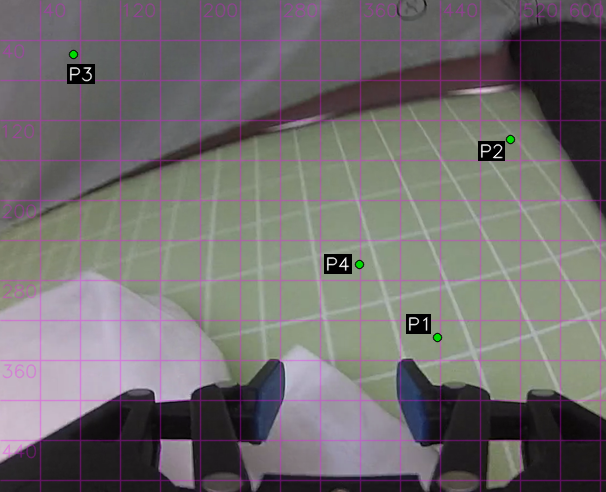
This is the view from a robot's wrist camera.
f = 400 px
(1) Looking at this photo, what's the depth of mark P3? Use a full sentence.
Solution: The z-distance from the camera to mark P3 is 27.7 centimeters.
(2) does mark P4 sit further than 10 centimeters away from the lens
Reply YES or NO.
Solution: YES
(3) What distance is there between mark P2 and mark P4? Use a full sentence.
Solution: Measured point to point, mark P2 and mark P4 are 18.5 centimeters apart.
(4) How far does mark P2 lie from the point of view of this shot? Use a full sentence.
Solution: Mark P2 has a depth from the camera of 31.0 centimeters.
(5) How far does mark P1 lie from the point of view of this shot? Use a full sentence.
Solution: Seen from the camera, mark P1 lies at a depth of 21.0 centimeters.
